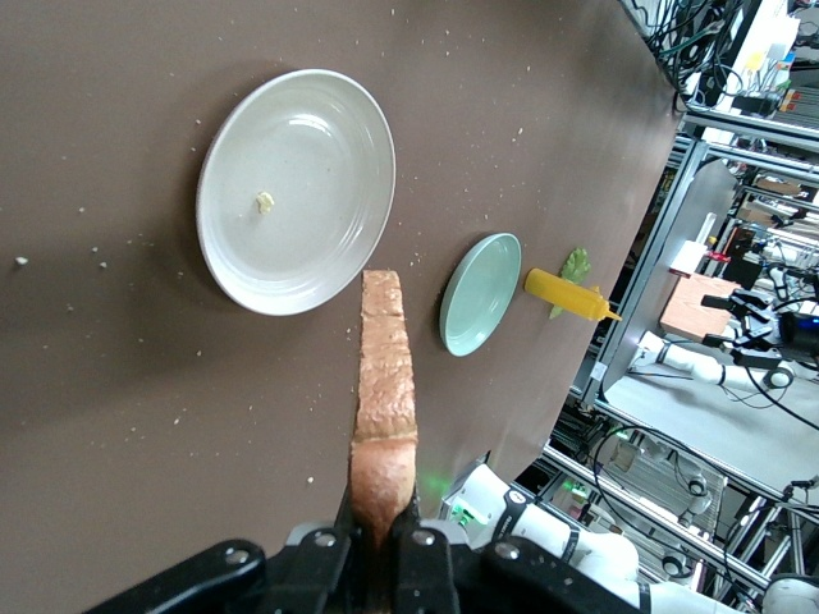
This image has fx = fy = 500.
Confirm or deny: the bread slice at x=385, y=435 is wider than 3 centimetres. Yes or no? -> No.
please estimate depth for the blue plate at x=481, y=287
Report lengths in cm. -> 76.3 centimetres.
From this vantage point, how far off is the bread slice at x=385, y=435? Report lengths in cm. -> 13.8 centimetres.
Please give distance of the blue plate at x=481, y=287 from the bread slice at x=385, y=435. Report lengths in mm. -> 639 millimetres.
